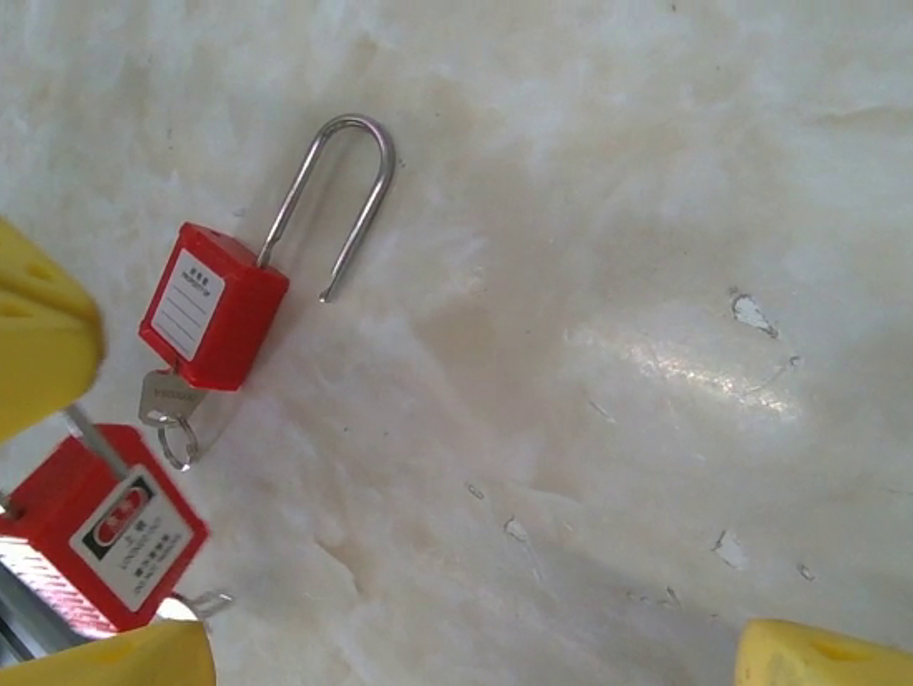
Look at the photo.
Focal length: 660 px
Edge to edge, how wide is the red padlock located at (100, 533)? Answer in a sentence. The red padlock located at (100, 533) has a width of 47 mm.
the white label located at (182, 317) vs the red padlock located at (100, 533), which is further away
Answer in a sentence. Between the white label located at (182, 317) and the red padlock located at (100, 533), the more distant from the lens is the white label.
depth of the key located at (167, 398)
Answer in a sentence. Seen from the camera, the key located at (167, 398) lies at a depth of 236 mm.
